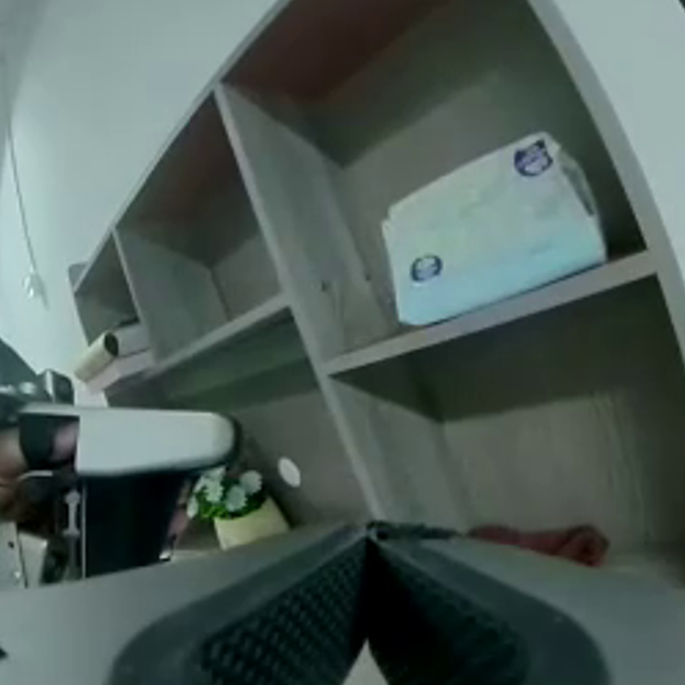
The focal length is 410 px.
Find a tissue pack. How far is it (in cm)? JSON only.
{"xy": [493, 235], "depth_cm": 25.3}
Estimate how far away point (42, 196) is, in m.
1.220
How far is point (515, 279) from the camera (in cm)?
23.5
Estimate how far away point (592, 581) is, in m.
0.065
